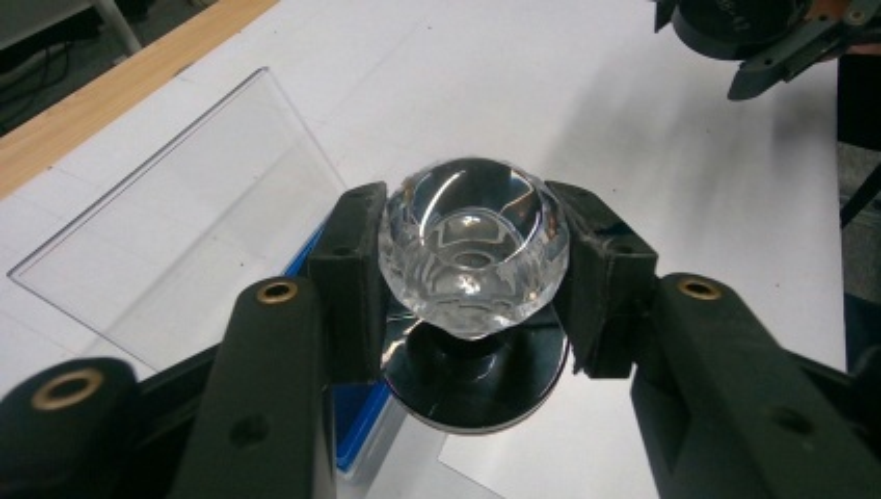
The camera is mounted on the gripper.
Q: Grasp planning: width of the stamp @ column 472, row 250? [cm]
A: 3.3 cm
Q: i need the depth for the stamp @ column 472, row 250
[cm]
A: 9.9 cm
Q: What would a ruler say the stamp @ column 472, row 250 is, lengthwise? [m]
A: 0.064 m
